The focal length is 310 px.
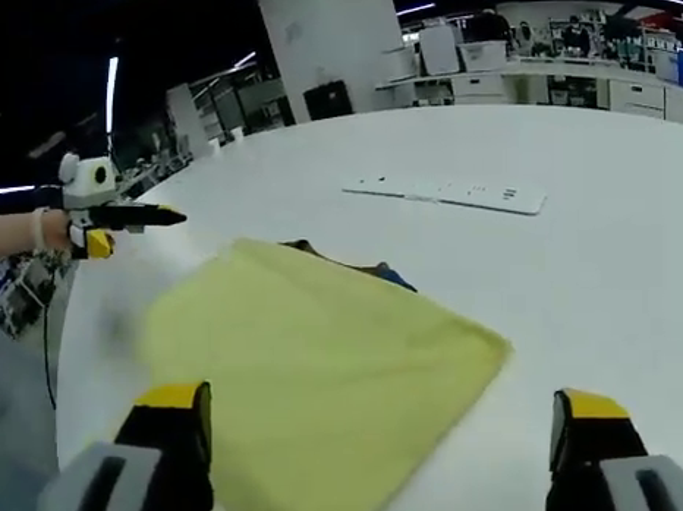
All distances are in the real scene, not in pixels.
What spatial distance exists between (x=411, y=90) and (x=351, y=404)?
2893 mm

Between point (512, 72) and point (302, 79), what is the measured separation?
2005mm

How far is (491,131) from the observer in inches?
21.15

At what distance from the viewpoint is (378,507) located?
0.116 metres

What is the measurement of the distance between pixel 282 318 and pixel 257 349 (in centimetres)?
3.6

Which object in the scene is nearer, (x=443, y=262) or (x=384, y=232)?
(x=443, y=262)

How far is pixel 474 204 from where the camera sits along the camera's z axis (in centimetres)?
32.3

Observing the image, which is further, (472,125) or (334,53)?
(334,53)

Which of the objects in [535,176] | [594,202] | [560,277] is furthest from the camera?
[535,176]

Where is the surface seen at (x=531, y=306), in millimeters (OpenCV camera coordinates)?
(134, 38, 188)

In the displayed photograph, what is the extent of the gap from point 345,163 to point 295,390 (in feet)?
1.580

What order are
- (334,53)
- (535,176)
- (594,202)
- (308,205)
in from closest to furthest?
(594,202) < (535,176) < (308,205) < (334,53)

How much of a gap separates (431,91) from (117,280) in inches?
113.23

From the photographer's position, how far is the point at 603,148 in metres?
0.346

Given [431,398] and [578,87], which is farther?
[578,87]

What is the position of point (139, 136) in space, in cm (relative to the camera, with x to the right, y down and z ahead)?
(-366.6, -203.8, 437.0)

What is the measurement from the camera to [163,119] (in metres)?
4.561

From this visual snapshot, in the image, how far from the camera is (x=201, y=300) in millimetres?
322

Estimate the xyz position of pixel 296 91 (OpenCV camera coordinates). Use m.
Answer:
(-0.503, -1.692, 2.871)

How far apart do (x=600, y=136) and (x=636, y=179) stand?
7.70 inches

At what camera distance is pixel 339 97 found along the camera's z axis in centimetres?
243.7

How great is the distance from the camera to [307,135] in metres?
1.022

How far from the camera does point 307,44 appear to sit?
246.2cm
